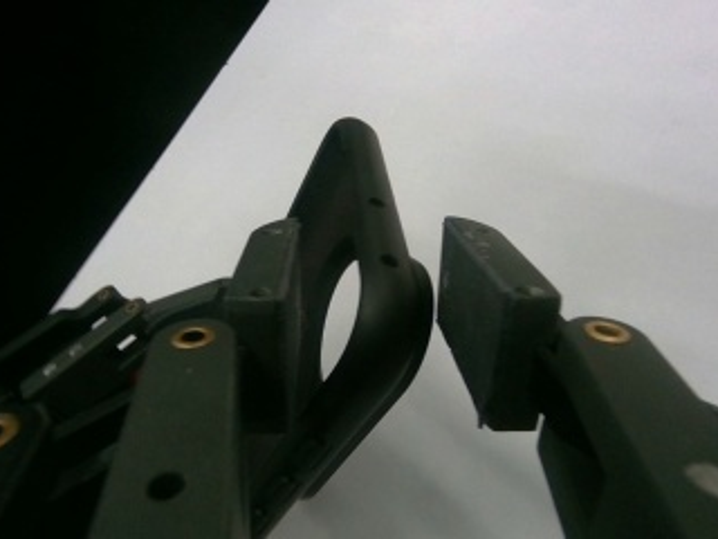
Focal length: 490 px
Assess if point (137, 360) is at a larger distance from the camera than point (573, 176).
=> No.
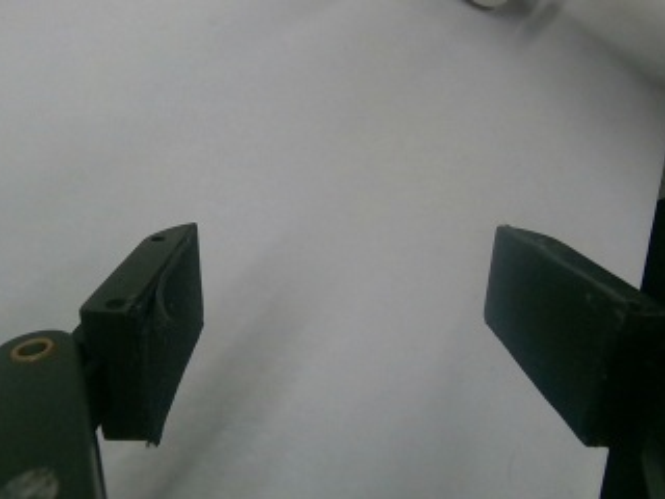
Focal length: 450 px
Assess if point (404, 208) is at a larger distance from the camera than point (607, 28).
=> No.
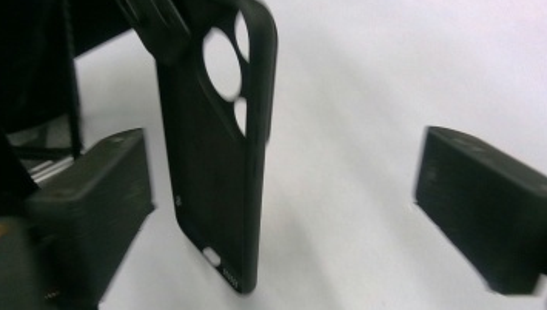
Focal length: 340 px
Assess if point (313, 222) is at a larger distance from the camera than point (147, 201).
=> Yes.
